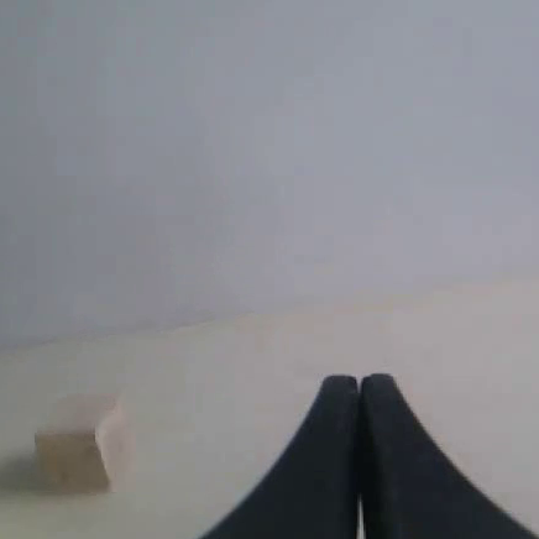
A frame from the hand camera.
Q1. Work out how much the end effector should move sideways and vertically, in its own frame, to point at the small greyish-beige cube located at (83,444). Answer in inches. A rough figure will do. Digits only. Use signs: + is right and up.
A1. (-8, -9)

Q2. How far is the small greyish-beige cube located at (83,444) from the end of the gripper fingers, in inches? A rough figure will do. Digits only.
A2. 16

